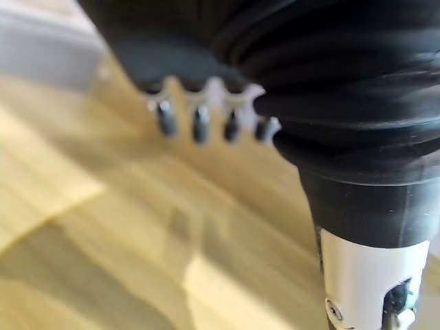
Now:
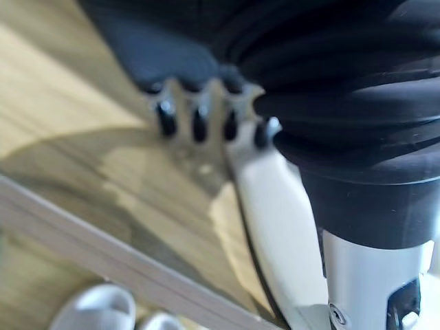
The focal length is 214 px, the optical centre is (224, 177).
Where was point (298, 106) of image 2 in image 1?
on the gripper
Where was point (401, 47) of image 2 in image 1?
on the gripper
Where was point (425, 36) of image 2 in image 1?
on the gripper
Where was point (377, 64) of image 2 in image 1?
on the gripper
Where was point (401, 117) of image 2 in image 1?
on the gripper
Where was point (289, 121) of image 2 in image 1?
on the gripper
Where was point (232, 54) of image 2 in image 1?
on the gripper
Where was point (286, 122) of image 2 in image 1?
on the gripper
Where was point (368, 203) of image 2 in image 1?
on the gripper
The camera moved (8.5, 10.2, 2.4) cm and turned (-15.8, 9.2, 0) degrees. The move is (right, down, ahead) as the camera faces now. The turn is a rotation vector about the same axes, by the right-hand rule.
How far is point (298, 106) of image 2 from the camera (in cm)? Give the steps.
In image 1: it moves with the camera, so can't triangulate
Estimated depth ≈ 7.2 cm
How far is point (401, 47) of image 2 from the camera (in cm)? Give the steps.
In image 1: it moves with the camera, so can't triangulate
Estimated depth ≈ 5.3 cm
